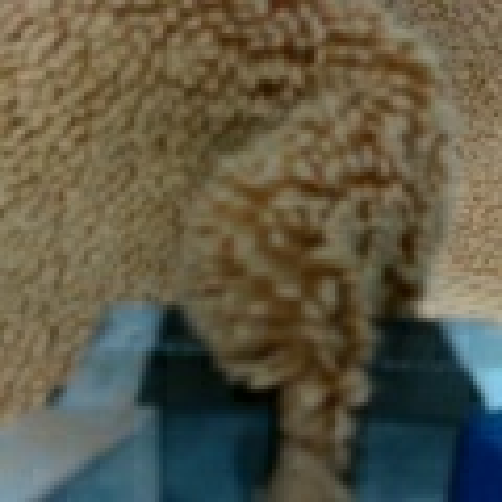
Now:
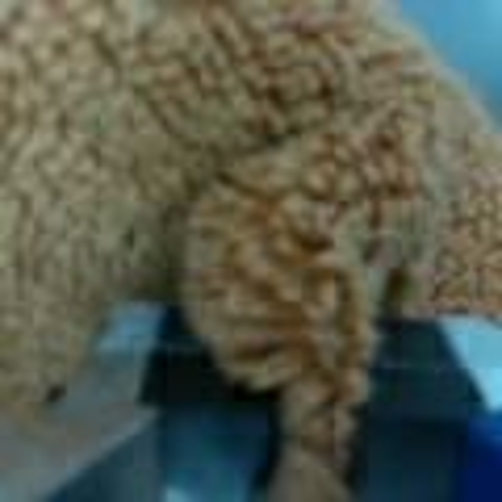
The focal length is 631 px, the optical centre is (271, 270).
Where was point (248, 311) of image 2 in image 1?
moved
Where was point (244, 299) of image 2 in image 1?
moved
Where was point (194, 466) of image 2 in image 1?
moved
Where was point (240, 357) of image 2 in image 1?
moved
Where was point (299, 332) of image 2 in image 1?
moved
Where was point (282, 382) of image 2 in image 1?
moved
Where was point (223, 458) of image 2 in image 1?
moved
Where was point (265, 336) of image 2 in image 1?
moved
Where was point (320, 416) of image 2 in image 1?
moved
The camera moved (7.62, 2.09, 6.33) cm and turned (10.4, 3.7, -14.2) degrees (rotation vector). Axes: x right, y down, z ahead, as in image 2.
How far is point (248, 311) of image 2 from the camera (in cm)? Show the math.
Same point in image 1: it moved, so can't triangulate
Estimated depth ≈ 6.1 cm
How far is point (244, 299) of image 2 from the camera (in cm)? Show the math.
Same point in image 1: it moved, so can't triangulate
Estimated depth ≈ 6.2 cm
